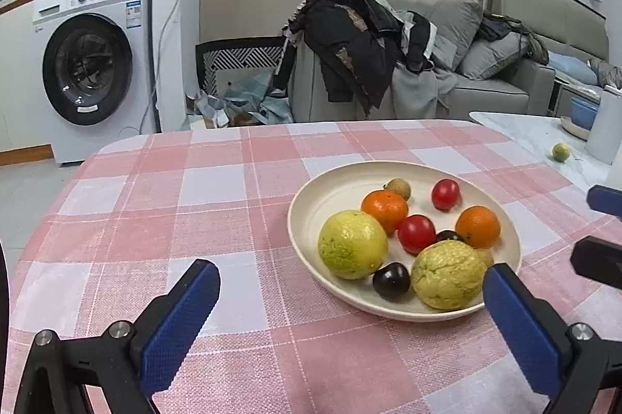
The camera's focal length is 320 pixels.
the washing machine depth estimate - 37.8 inches
far object the small red tomato at (416, 230) vs the pink checked cloth - The small red tomato
depth of the yellow-green fruit at (351, 237) - 7.8 inches
the yellow-green fruit at (351, 237) breadth - 1.8 inches
sensor-to-cream plate at (339, 189) distance - 12.1 inches
